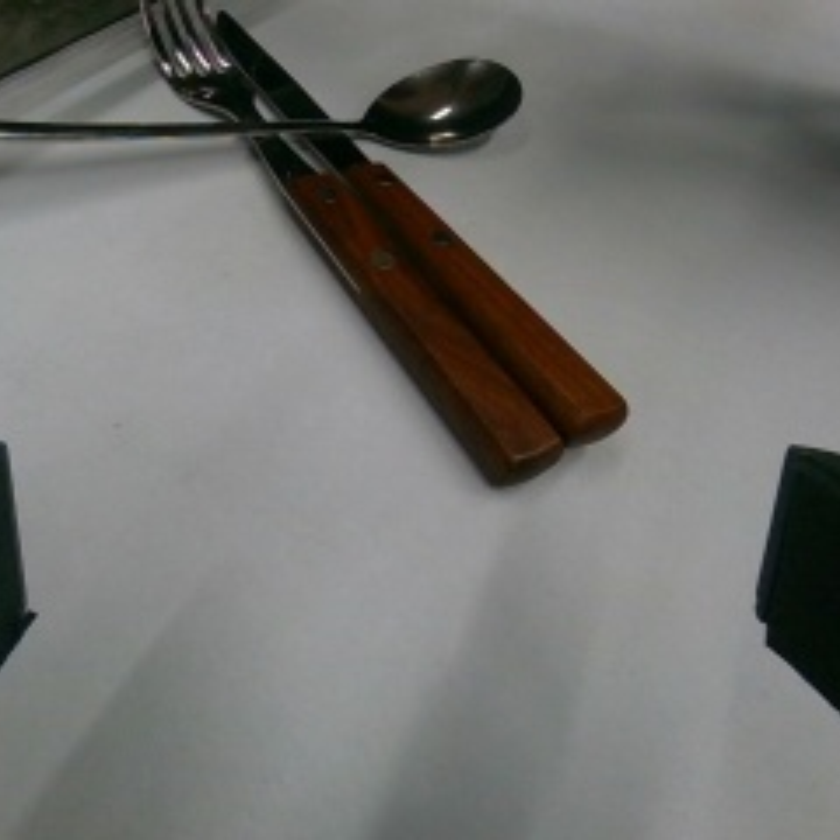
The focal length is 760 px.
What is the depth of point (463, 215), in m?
0.21
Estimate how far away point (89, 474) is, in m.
0.14
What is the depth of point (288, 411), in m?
0.16
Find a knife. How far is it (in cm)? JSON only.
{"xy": [565, 386], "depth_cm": 15.5}
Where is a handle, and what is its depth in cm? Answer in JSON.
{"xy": [505, 432], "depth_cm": 15.0}
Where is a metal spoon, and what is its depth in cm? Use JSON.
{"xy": [439, 113], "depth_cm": 22.7}
